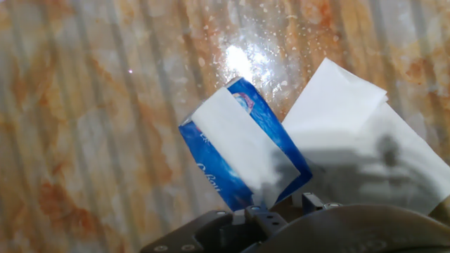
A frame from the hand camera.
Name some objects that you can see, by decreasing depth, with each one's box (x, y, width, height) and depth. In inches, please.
white paper tissue: [283, 58, 167, 156]; 15.3 in
white paper tissue: [191, 87, 109, 120]; 13.9 in

